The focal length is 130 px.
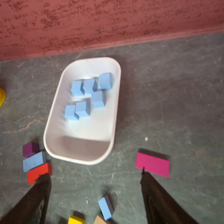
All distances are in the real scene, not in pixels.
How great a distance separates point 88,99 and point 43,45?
12.38 inches

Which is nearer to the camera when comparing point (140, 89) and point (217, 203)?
point (217, 203)

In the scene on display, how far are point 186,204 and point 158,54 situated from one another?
1.091 feet

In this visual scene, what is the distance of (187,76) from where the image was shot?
339mm

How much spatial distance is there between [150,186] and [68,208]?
0.877 ft

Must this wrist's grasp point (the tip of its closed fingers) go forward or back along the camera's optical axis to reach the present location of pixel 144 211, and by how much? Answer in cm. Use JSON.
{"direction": "forward", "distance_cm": 15.6}

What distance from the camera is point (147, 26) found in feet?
1.264

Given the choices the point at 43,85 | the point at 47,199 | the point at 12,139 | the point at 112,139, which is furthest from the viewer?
the point at 43,85

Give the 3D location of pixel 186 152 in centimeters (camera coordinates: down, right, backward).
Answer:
(7.5, 14.6, -27.8)

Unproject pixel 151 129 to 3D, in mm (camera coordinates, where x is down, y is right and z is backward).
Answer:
(37, 87, -306)

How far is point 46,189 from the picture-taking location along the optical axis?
8.2 cm

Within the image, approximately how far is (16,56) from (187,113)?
70.4cm

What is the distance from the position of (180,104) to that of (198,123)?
0.050 meters

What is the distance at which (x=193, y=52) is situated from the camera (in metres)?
0.361

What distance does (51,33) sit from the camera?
412 mm

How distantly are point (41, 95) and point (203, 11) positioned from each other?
0.508m

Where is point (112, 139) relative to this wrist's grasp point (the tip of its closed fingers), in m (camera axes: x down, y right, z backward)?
(0.000, 0.012, -0.146)

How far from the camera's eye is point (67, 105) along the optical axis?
0.351 meters

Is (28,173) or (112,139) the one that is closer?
(112,139)

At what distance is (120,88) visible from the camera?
0.359 meters

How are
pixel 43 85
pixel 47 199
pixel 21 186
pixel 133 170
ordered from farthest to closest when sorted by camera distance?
pixel 43 85 → pixel 21 186 → pixel 133 170 → pixel 47 199

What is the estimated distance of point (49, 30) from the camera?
40.2 cm

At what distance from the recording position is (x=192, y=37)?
1.244 ft

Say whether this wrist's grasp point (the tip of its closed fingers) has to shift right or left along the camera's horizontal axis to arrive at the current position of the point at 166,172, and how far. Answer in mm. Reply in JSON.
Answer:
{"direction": "right", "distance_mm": 113}

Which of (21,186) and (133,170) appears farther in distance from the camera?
(21,186)

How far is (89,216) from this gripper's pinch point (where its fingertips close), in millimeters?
227

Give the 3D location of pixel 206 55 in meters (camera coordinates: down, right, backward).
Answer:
(-0.133, 0.233, -0.351)
